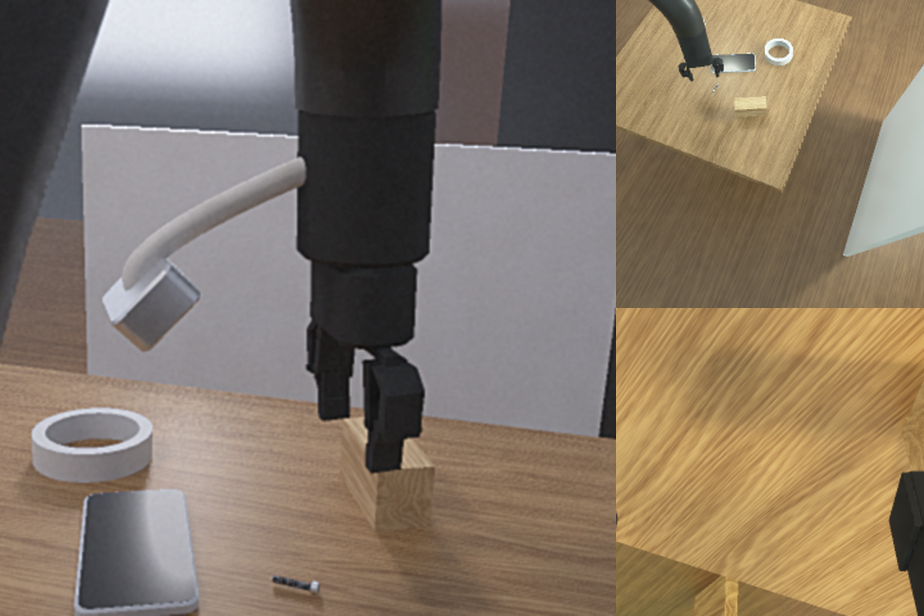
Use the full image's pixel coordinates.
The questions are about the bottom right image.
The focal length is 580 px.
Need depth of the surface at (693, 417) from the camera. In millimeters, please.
Maybe 266 mm.
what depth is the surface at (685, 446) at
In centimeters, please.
It's roughly 28.2 cm from the lens.
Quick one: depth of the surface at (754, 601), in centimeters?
I'd estimate 173.1 cm.
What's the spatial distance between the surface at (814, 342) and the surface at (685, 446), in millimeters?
Looks like 87 mm.
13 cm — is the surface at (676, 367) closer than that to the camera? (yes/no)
no
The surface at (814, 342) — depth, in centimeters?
Its depth is about 23.4 cm.
